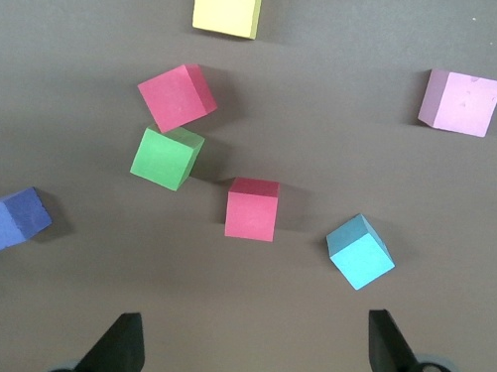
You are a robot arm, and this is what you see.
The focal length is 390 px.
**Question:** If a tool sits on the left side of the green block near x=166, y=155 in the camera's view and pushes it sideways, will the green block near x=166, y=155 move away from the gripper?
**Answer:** no

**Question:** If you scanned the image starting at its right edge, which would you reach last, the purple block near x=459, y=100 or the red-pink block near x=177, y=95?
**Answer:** the red-pink block

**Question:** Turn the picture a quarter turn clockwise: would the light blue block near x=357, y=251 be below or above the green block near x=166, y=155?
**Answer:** below

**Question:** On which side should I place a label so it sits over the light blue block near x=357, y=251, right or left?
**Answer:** right

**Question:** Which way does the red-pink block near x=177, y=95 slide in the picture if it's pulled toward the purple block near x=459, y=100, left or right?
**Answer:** right

